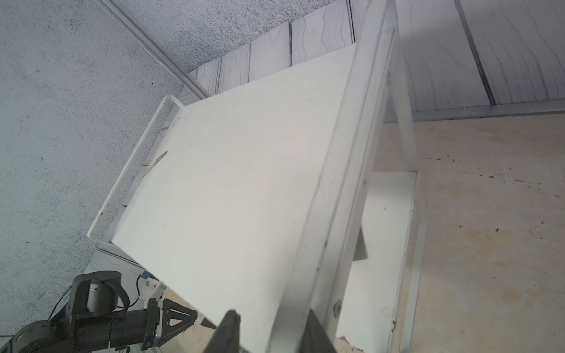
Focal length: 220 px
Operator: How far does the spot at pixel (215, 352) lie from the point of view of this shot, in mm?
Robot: 63
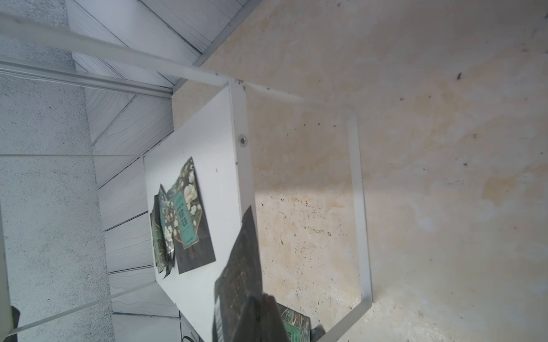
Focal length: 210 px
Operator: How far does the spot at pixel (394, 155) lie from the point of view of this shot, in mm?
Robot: 214
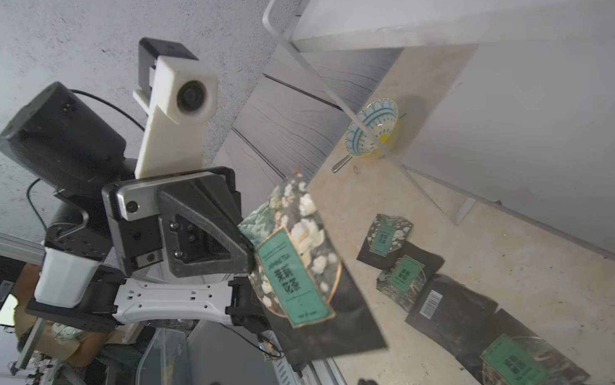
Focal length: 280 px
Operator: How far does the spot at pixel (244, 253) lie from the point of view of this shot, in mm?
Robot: 163
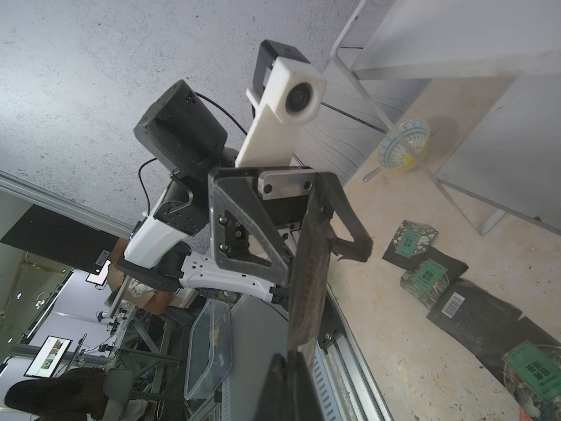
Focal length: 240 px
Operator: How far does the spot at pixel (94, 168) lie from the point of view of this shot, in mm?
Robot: 631
